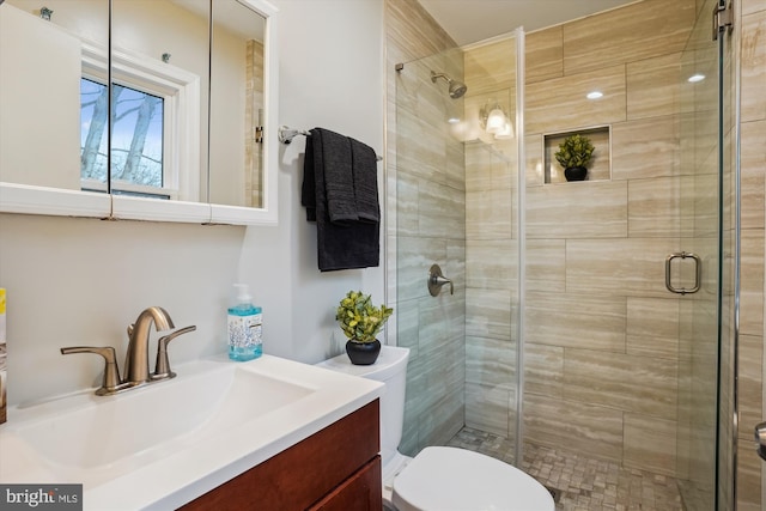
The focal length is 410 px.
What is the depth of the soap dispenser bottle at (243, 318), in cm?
108.8
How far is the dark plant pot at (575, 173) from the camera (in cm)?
229.9
